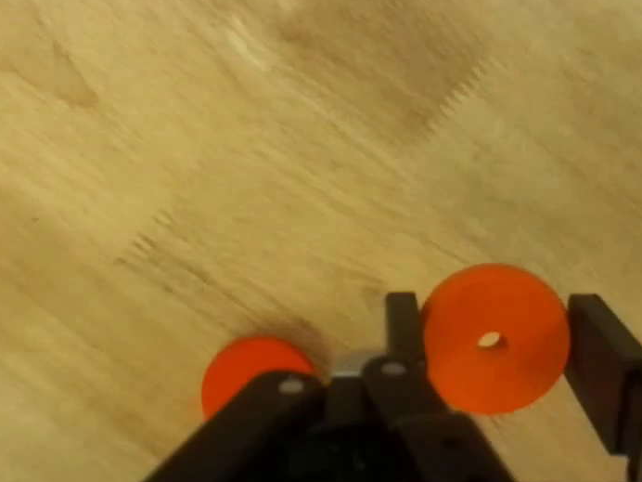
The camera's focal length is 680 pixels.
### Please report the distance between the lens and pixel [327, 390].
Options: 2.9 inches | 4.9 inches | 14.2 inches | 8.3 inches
4.9 inches

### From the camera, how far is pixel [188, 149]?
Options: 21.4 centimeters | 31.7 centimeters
21.4 centimeters

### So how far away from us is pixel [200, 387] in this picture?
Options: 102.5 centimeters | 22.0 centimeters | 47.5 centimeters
22.0 centimeters

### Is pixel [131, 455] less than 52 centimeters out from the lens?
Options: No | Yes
Yes

